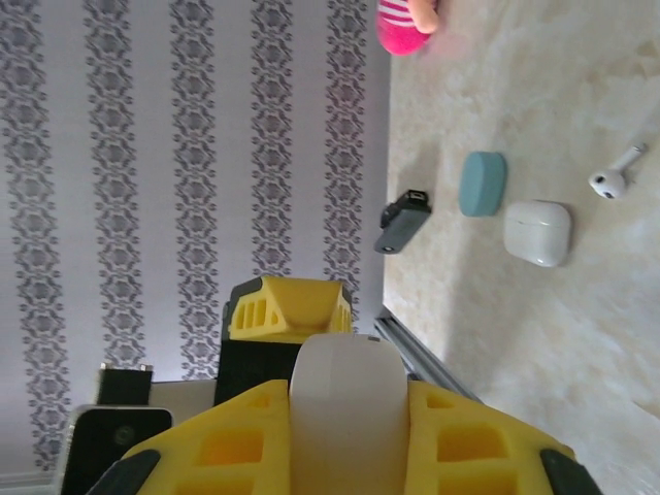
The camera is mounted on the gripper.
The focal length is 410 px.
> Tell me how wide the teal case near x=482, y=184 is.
From the image, the width of the teal case near x=482, y=184 is estimated at 42 mm.
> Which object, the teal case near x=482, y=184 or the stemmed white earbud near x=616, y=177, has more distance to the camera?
In terms of distance to the camera, between the teal case near x=482, y=184 and the stemmed white earbud near x=616, y=177 the larger belongs to the teal case.
